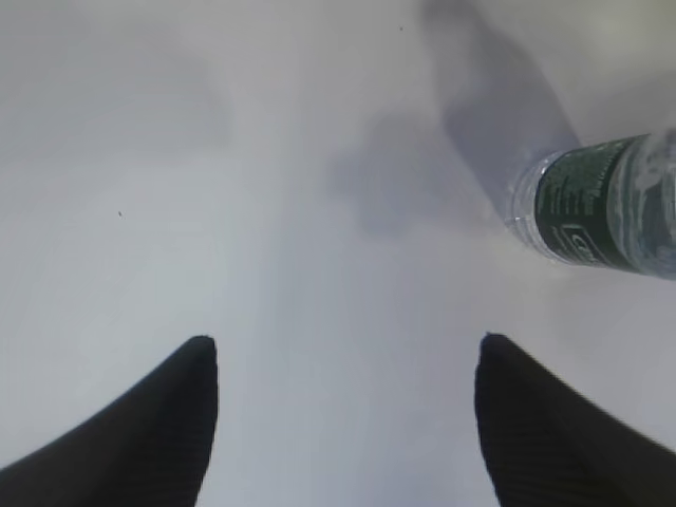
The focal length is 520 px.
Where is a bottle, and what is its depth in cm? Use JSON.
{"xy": [597, 205], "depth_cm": 19.7}
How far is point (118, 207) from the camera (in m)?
0.246
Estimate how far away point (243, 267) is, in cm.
25.5
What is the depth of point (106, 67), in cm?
24.2
